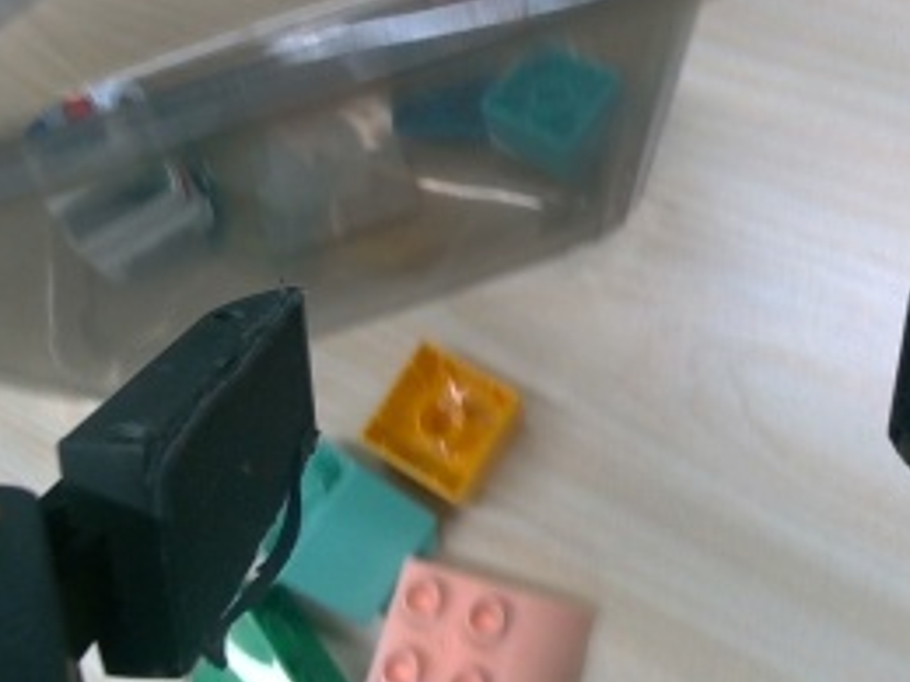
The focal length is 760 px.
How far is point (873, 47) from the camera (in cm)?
26.1
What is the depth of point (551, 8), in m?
0.115
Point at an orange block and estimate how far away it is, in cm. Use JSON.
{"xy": [446, 421], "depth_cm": 20.4}
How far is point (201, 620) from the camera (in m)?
0.070
